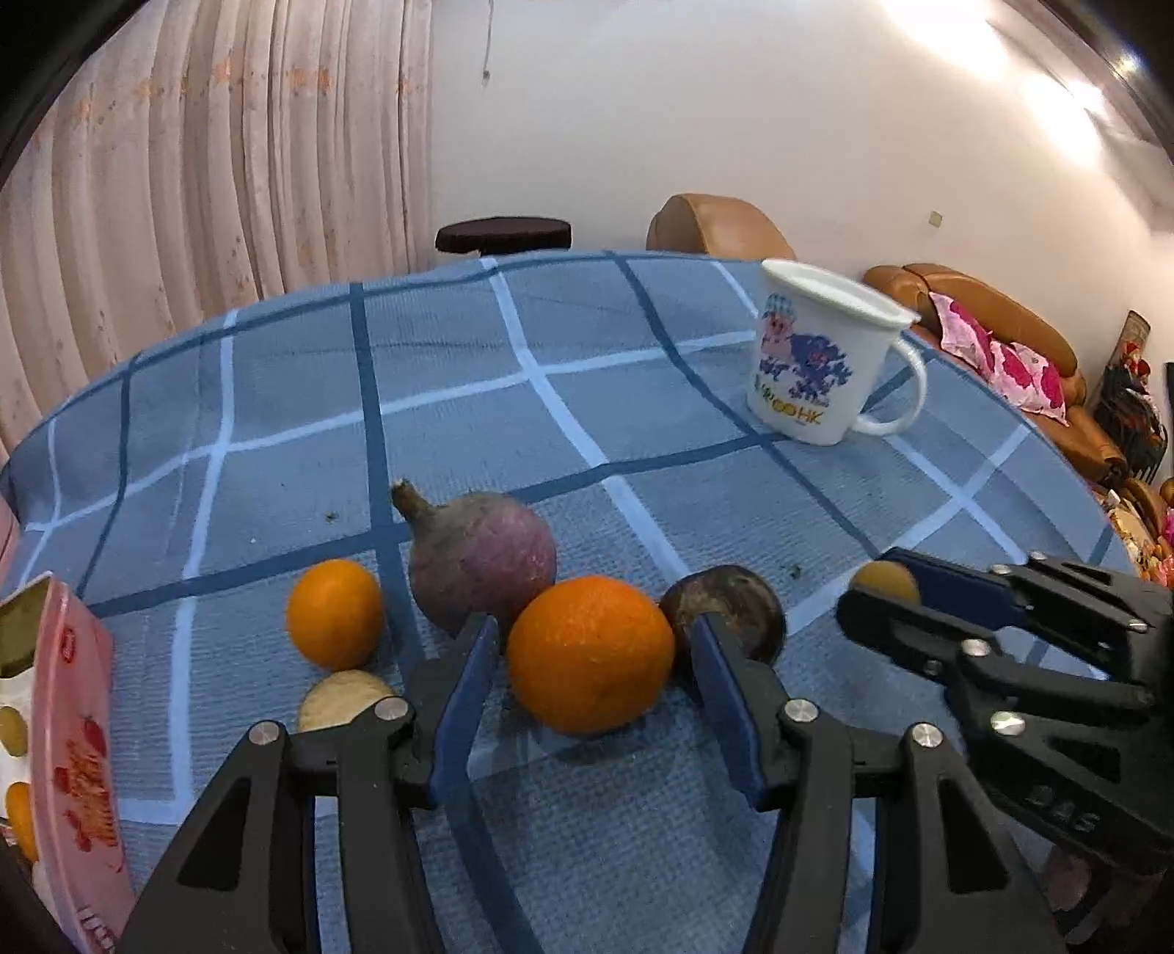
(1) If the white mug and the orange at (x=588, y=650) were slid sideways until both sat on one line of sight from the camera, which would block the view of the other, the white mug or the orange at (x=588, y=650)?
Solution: the orange
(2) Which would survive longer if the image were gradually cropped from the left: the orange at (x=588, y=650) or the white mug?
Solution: the white mug
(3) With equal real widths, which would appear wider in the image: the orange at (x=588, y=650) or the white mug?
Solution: the orange
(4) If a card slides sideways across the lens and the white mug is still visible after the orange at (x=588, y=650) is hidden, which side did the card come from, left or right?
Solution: left
